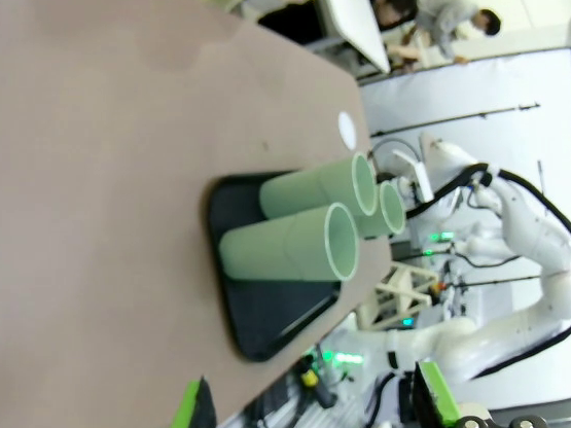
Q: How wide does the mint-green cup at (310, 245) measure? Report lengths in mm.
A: 73 millimetres.
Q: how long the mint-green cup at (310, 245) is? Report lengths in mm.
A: 171 millimetres.
